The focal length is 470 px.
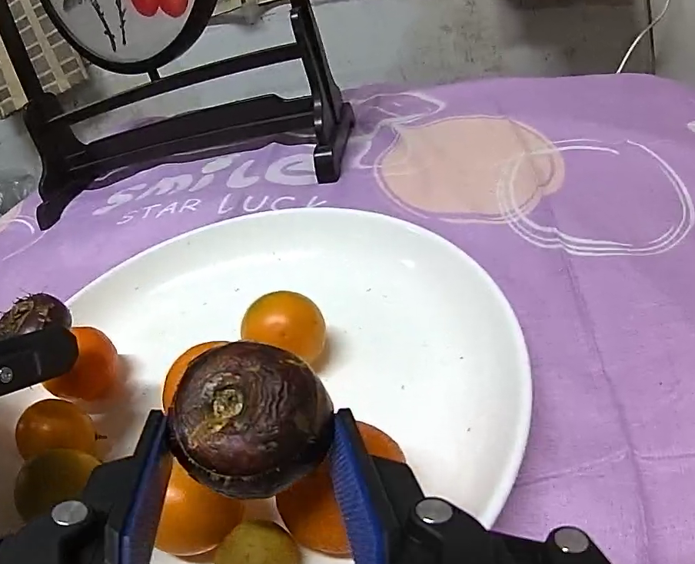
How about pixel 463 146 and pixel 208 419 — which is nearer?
pixel 208 419

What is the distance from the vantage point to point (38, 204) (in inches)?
20.00

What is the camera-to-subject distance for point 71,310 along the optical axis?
247 mm

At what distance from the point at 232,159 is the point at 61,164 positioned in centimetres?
23.2

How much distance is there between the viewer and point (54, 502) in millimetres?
135

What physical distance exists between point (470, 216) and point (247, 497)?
246mm

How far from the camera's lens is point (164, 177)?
470 millimetres

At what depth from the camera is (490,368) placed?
6.96 inches

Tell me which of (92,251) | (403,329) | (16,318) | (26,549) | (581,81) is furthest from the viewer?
(581,81)

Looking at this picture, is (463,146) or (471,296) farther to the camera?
(463,146)

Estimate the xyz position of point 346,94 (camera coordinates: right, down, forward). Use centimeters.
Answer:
(0.6, -23.4, 56.0)

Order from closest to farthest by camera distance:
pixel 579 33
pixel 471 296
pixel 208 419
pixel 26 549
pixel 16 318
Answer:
1. pixel 26 549
2. pixel 208 419
3. pixel 16 318
4. pixel 471 296
5. pixel 579 33

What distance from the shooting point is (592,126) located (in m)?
0.362

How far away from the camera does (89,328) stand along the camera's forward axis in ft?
0.711

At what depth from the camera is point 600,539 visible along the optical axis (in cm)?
13.0

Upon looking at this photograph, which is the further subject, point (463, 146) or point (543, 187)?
point (463, 146)

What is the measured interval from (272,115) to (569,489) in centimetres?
41.0

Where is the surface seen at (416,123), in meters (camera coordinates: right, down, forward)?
(0.070, -0.150, 0.432)

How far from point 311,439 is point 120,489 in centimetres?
4.8

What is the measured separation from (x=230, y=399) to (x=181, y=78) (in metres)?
0.417

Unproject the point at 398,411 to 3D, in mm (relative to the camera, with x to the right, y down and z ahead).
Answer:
(22, 53, 190)

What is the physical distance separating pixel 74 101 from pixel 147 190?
93.1 centimetres

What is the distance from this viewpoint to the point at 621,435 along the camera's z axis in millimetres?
160
